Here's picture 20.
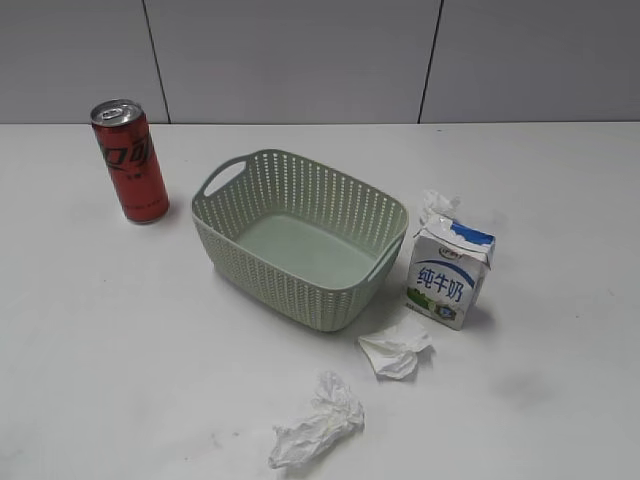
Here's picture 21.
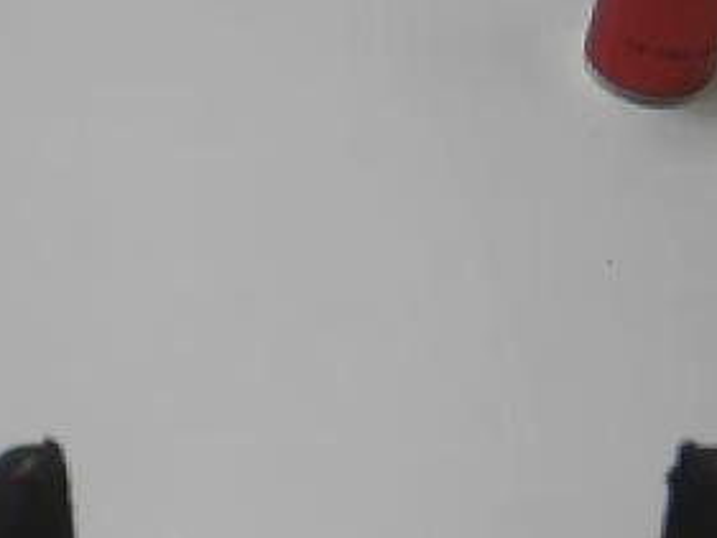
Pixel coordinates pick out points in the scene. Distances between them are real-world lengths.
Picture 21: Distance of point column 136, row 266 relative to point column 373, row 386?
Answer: ~98 millimeters
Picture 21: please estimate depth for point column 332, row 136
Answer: ~498 millimeters
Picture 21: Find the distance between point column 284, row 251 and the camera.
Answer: ~458 millimeters
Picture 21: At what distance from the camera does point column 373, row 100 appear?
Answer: ~513 millimeters
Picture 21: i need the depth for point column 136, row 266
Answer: ~449 millimeters
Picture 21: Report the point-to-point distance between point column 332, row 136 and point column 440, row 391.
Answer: ~126 millimeters
